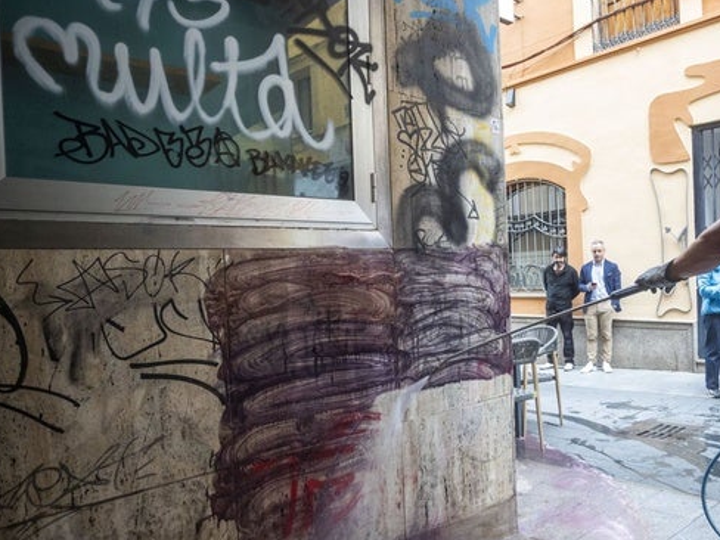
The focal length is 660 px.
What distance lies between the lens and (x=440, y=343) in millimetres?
3084

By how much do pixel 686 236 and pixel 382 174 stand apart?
6.88 meters

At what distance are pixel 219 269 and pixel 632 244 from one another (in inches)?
312

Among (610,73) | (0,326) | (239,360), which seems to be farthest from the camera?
(610,73)

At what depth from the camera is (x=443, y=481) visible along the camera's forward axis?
305 cm

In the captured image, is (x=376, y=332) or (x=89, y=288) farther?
(x=376, y=332)

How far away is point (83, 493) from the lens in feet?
7.53

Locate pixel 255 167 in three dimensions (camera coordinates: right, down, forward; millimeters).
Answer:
(-413, -414, 2722)

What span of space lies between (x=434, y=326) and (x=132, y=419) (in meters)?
1.36

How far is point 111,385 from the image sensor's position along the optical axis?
7.68ft

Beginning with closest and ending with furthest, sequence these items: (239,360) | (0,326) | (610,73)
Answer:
1. (0,326)
2. (239,360)
3. (610,73)

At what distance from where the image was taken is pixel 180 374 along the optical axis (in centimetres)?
247

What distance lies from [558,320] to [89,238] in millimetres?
8057

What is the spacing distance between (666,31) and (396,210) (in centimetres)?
759

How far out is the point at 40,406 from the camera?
2.22 meters

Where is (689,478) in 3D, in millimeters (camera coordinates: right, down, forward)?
(2166, 1372, 4106)

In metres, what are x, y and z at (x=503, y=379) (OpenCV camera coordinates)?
(0.74, 0.56, 3.31)

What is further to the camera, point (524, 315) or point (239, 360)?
point (524, 315)

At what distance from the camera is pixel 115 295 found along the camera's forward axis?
2347mm

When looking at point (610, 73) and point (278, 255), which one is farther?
point (610, 73)

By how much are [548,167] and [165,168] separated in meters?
8.82

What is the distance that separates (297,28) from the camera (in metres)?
2.82

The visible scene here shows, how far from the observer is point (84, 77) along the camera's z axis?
2366mm
